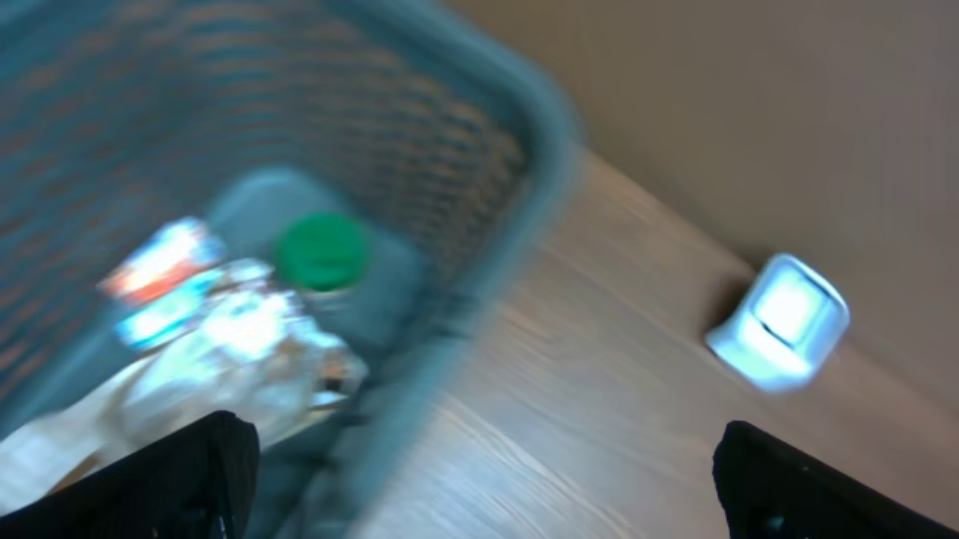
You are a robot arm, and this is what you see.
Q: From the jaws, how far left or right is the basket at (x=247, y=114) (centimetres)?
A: left 20
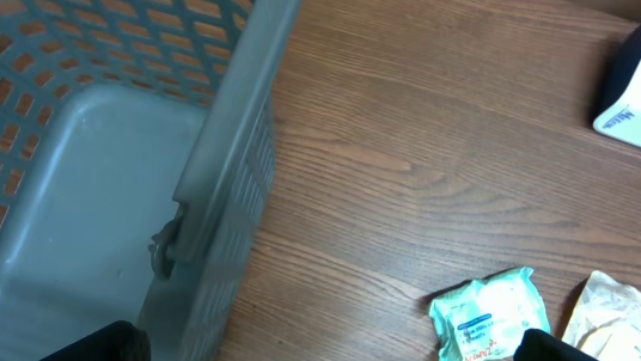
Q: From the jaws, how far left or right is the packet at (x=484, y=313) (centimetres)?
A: right 15
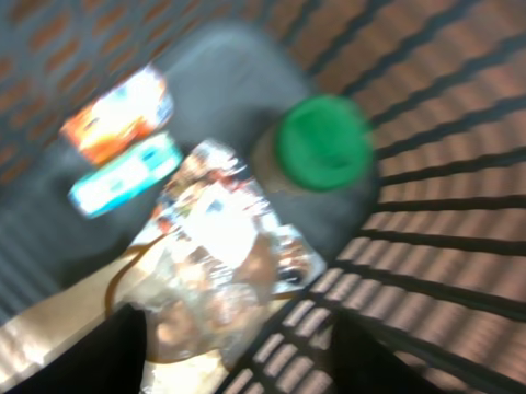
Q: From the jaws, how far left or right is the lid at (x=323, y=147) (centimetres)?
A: right 6
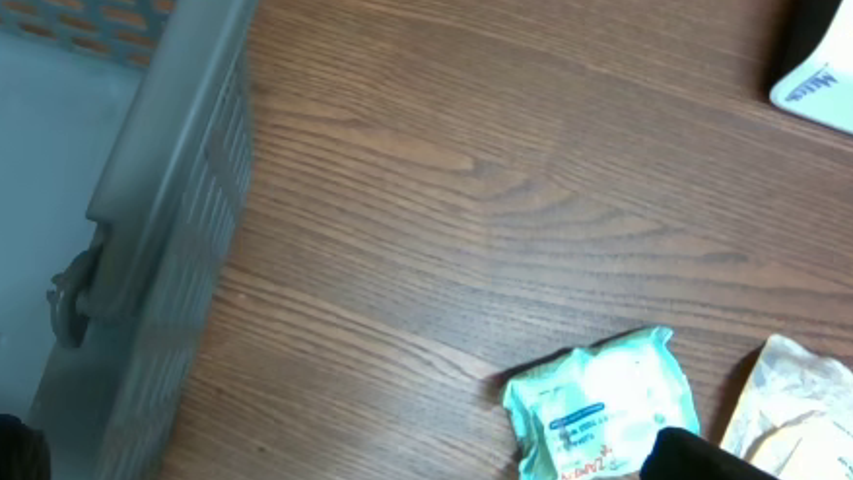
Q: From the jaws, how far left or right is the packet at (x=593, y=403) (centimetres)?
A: right 15
